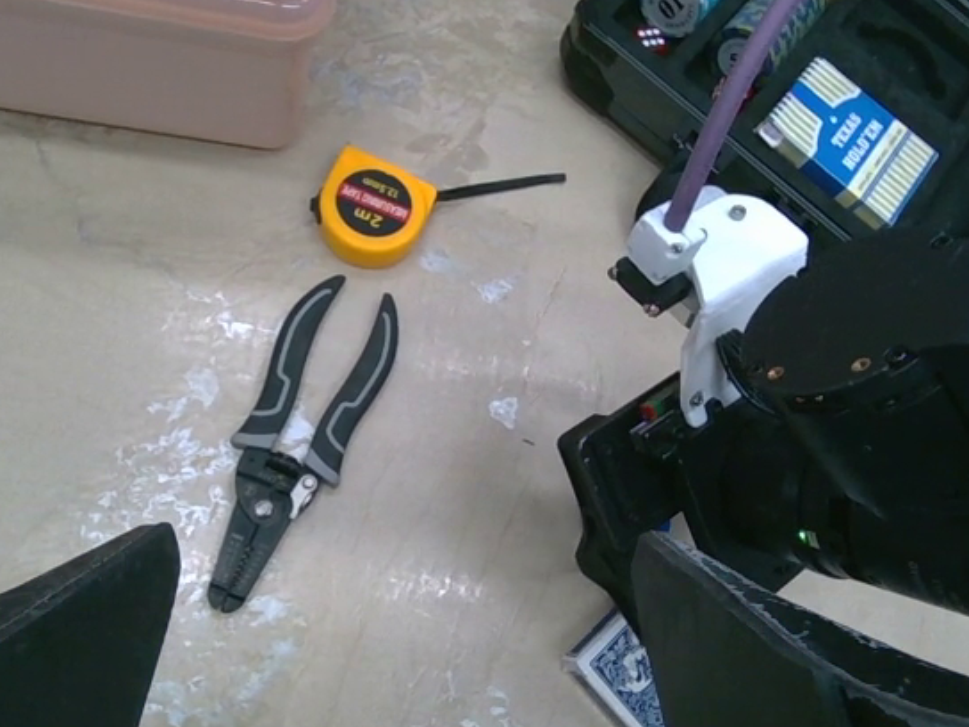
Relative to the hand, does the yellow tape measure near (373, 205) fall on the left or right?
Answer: left
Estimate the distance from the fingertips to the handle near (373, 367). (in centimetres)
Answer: 24.9
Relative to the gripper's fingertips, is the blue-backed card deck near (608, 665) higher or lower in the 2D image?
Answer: Lower
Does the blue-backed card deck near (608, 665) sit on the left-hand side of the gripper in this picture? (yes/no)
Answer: No
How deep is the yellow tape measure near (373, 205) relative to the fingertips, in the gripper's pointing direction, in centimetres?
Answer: 27.2
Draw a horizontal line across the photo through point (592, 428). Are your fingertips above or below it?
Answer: Below
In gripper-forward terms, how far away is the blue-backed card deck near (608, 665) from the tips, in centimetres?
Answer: 7.6
